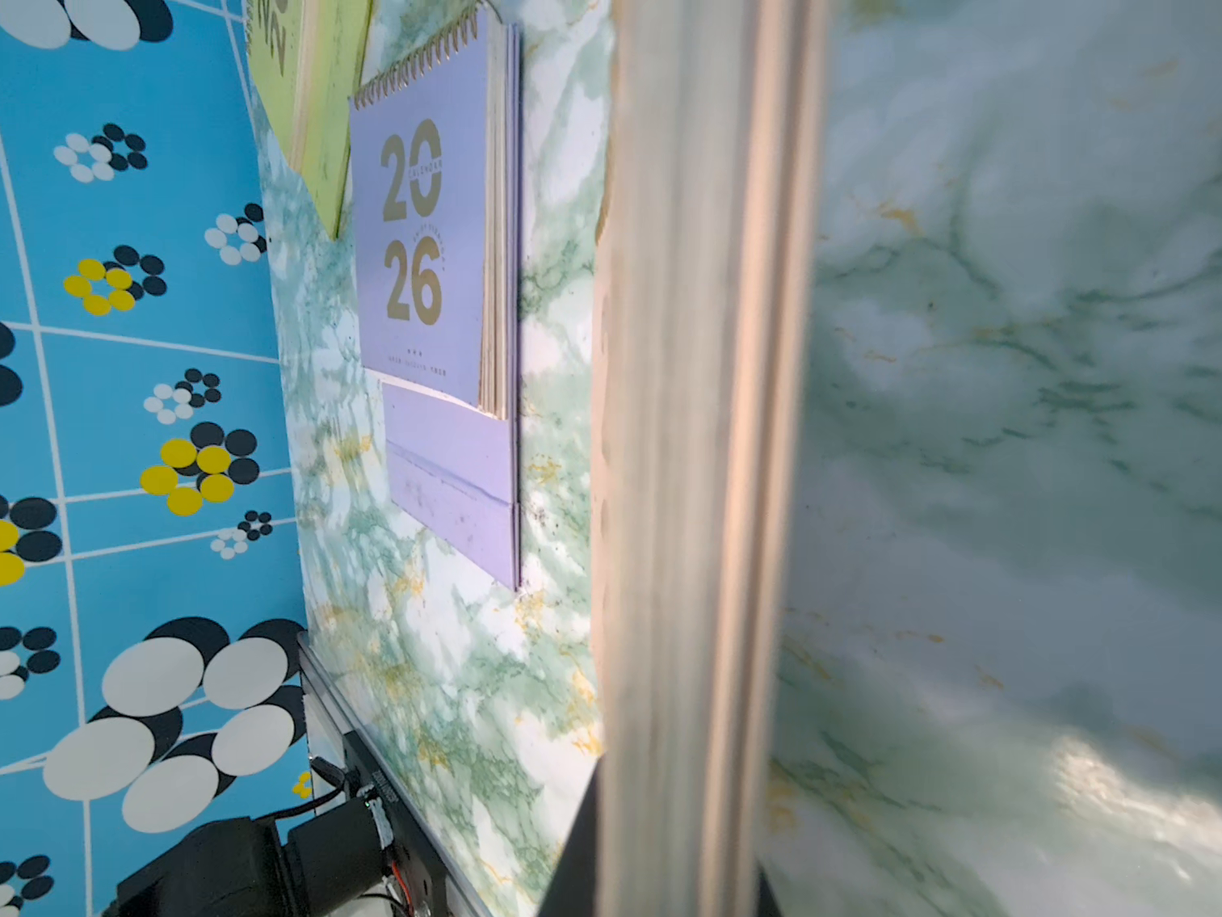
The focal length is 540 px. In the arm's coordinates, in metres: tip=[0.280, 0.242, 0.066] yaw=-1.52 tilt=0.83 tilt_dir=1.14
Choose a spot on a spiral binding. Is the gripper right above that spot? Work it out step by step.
Spiral binding: at (425, 55)
Where the gripper would land: (808, 668)
Gap right in the picture ≈ -0.173 m
Gap up in the picture ≈ 0.197 m
Picture right, in the arm's axes = (cos(yaw), sin(yaw)) = (cos(-1.52), sin(-1.52)) = (0.051, -0.999)
Picture up, in the arm's axes = (-sin(yaw), cos(yaw)) = (0.999, 0.051)
Move = gap right * picture right + gap up * picture up = -0.173 * (0.051, -0.999) + 0.197 * (0.999, 0.051) = (0.188, 0.183) m
New position = tip + move = (0.280, 0.242) + (0.188, 0.183) = (0.468, 0.425) m
Length of the move = sqrt(0.188^2 + 0.183^2) = 0.262 m
Lined up (within 0.02 m)? 0.262 >= 0.02, so no
